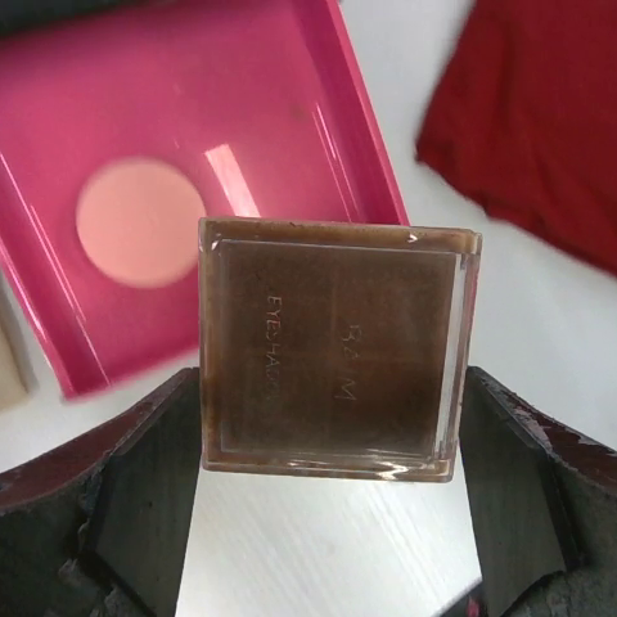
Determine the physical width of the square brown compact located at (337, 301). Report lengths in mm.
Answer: 64 millimeters
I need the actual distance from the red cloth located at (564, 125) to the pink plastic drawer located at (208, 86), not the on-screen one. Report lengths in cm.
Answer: 29.8 centimeters
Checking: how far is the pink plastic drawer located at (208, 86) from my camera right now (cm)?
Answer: 26.1 centimeters
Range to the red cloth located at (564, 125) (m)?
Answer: 0.435 meters
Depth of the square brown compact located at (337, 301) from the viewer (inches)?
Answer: 5.1 inches
